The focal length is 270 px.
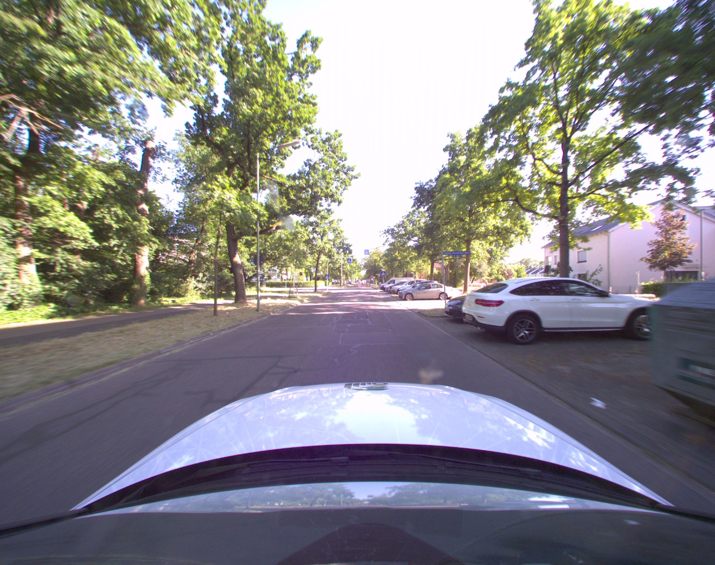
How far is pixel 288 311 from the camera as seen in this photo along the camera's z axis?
14.9m

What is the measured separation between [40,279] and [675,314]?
17.9 meters

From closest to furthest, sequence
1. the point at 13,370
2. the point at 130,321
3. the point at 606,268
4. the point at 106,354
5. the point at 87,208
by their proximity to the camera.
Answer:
the point at 13,370 → the point at 106,354 → the point at 130,321 → the point at 87,208 → the point at 606,268

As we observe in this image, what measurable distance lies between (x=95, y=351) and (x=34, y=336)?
3.65 meters

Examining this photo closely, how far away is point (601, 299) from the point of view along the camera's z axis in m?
6.50

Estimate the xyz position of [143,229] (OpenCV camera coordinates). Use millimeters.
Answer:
(-11105, -2550, 13566)

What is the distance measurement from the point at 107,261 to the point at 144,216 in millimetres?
3381

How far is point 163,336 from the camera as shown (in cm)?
730

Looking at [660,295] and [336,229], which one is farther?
[336,229]

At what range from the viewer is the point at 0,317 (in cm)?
934

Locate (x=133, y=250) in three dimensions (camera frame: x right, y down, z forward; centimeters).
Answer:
(-1104, -146, 1290)

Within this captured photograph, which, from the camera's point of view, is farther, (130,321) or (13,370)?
(130,321)

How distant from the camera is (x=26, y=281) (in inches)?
402

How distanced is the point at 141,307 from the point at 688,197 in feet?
82.4

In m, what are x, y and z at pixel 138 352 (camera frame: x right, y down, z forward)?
(-4.94, 1.56, 5.91)

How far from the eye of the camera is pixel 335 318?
1137cm

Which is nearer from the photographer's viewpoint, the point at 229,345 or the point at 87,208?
the point at 229,345

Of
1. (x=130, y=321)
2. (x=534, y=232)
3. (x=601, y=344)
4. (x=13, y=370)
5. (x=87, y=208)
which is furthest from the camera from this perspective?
(x=534, y=232)

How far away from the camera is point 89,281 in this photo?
40.9 ft

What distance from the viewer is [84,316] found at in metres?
10.9

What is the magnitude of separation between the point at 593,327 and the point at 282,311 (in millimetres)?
13226

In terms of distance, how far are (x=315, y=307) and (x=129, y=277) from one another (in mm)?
11951

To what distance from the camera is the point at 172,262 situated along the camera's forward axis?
2730 cm
